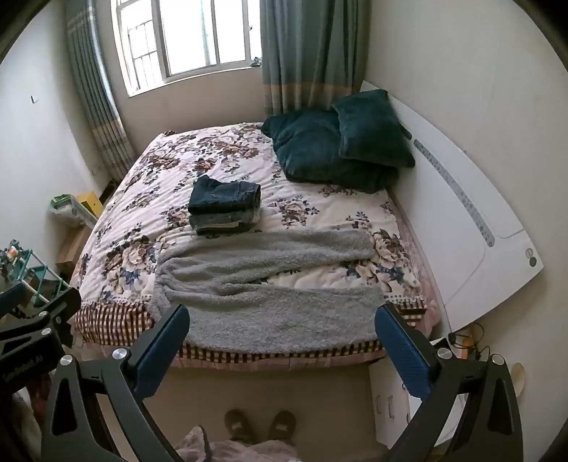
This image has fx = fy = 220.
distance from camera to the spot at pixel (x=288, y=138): 1.278 metres
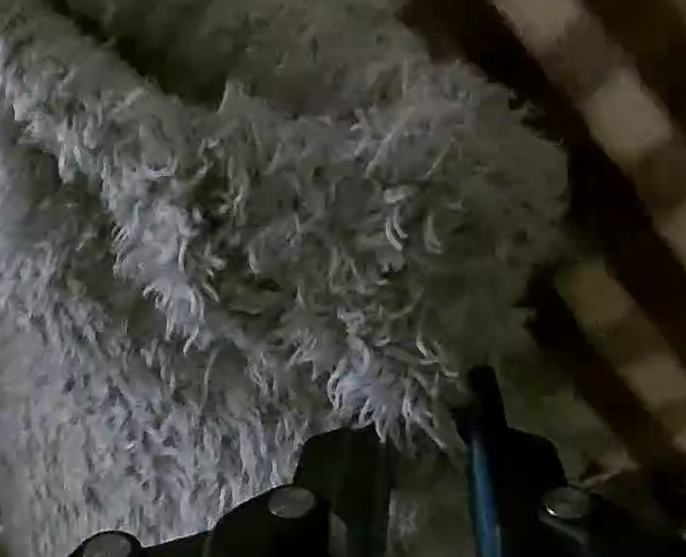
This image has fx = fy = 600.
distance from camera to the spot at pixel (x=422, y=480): 0.102 metres
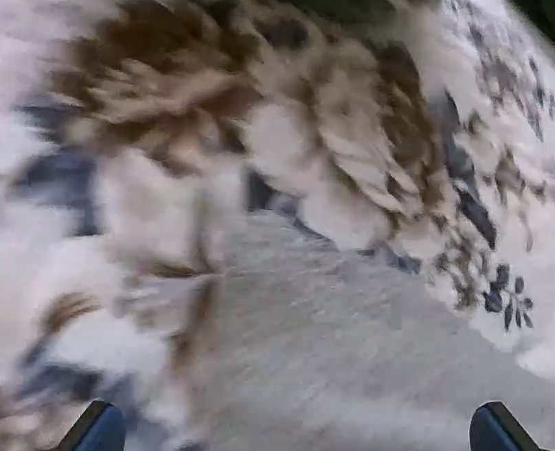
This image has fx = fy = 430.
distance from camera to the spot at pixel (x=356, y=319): 0.247 metres
